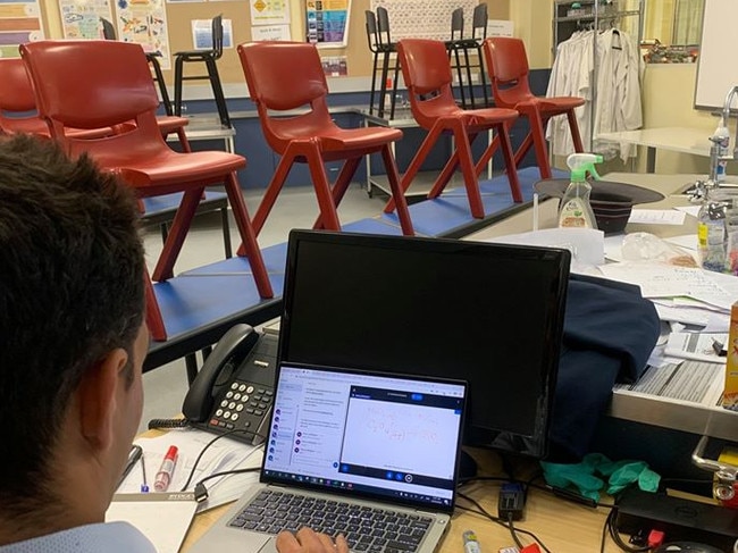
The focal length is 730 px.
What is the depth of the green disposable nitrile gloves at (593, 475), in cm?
107.8
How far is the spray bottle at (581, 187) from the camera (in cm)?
192.1
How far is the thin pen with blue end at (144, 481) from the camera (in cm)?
116.5
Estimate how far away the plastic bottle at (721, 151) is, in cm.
232.1
